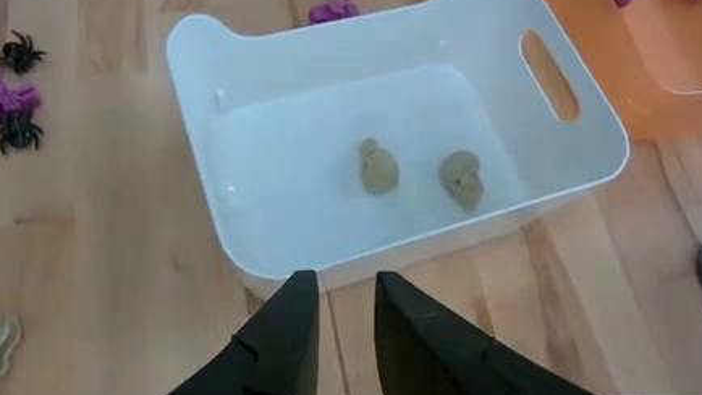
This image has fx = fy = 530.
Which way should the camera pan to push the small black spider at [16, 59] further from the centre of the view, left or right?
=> right
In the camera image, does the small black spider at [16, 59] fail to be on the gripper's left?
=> no
